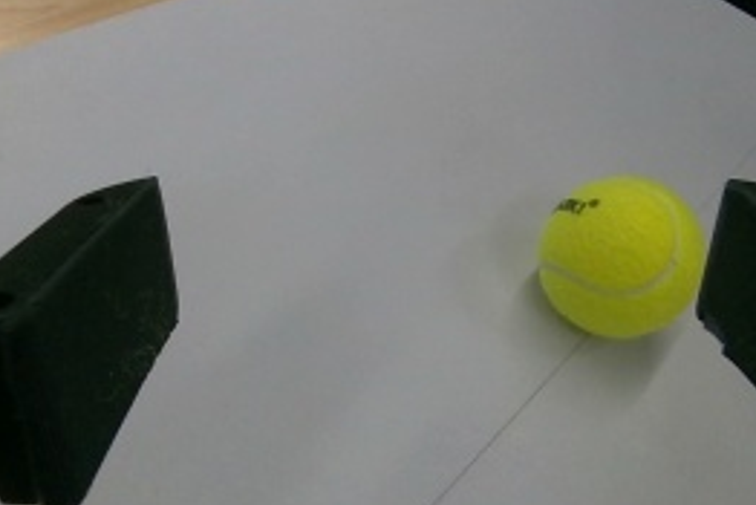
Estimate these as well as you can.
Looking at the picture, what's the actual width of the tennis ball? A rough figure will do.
About 0.06 m, judging by the image.
